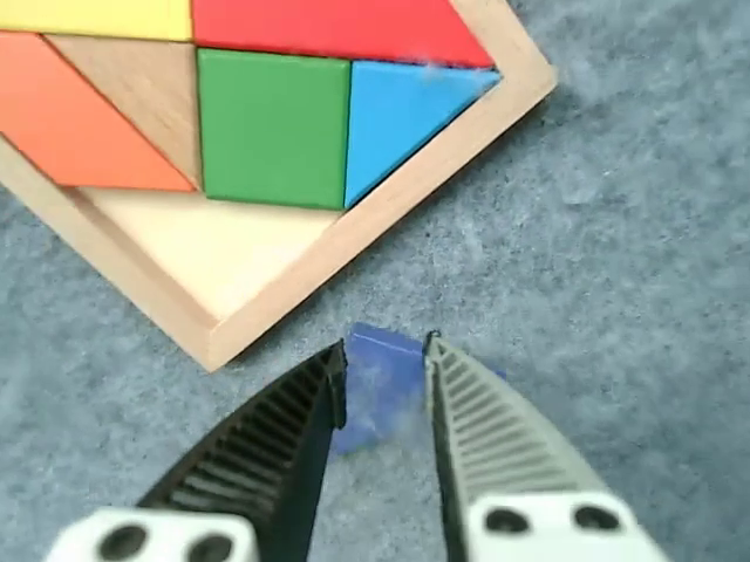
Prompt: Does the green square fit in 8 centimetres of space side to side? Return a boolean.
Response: true

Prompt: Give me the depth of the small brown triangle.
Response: 12.6 centimetres

